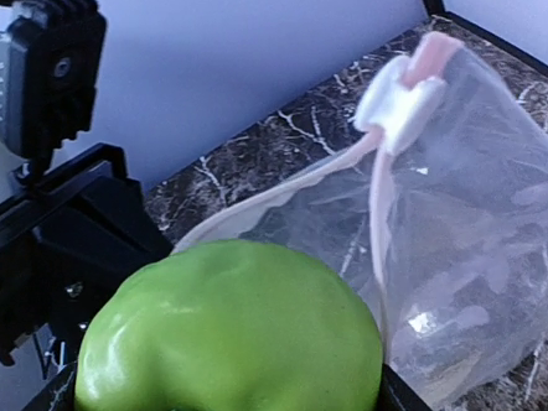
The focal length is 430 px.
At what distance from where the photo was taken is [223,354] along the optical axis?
7.1 centimetres

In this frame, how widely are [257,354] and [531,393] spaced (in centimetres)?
34.9

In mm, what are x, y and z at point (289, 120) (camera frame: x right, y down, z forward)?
(27, -141, 700)

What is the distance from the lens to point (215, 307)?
0.247ft

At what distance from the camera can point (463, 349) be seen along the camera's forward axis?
324 mm

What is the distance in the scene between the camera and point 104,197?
15.5 cm

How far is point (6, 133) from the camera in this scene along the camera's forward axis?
11.5cm

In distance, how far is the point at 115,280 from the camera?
136mm

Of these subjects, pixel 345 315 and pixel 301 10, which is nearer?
pixel 345 315

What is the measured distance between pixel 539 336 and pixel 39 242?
1.253 ft

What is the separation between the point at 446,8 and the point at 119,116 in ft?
2.118

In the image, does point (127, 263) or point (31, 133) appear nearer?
point (31, 133)

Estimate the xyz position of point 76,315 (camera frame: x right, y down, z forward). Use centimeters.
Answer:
(-7.7, 4.5, 15.1)

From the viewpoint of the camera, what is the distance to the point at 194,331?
0.073 m

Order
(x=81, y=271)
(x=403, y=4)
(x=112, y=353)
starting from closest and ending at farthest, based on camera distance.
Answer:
1. (x=112, y=353)
2. (x=81, y=271)
3. (x=403, y=4)

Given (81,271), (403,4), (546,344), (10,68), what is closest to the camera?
(10,68)

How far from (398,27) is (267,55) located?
0.267 m

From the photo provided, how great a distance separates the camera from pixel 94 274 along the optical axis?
0.136 metres

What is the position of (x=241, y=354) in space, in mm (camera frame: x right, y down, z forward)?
(-5, 26, 71)

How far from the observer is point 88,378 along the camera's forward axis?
0.245 ft

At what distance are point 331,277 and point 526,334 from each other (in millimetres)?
317

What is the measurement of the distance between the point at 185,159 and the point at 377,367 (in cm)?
75.3

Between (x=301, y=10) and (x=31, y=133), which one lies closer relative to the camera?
(x=31, y=133)
